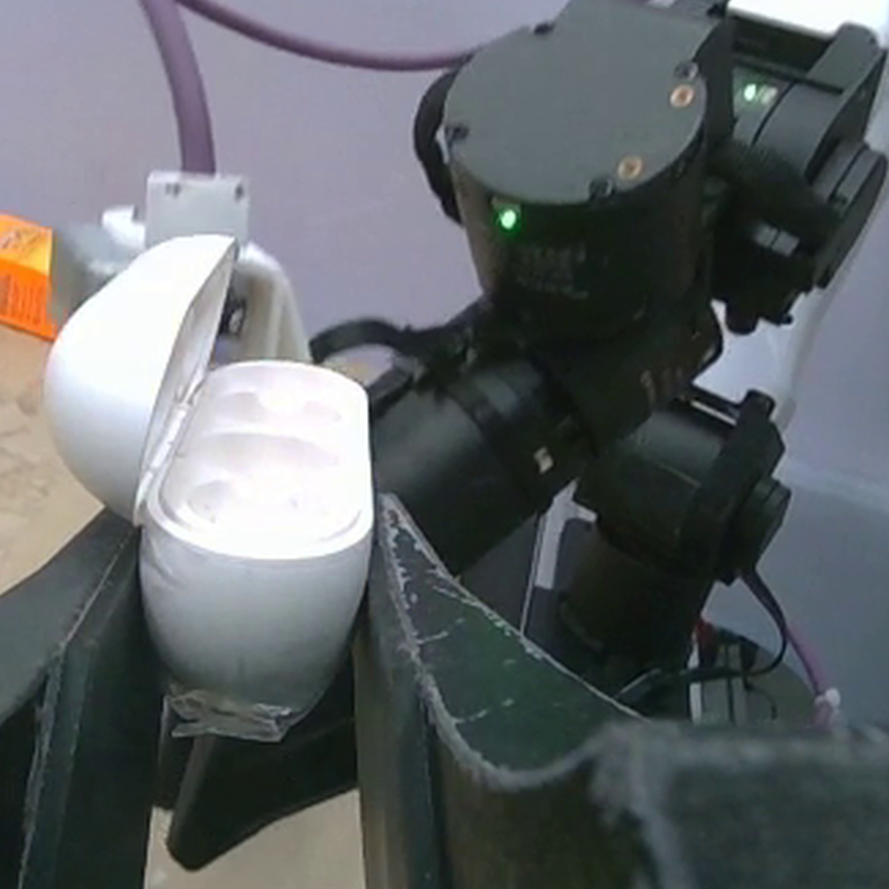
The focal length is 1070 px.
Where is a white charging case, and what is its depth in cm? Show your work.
Pixel: (238, 464)
Opposite edges: (134, 259), (331, 672)
Size in pixels = sqrt((331 - 134)**2 + (672 - 259)**2) = 458 px
True size ~ 5.0 cm
Distance from the camera = focal length * true size / size in pixels = 1070 * 5.0 / 458 = 11.7 cm
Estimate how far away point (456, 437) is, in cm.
26.9
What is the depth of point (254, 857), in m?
0.387
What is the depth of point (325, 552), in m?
0.104
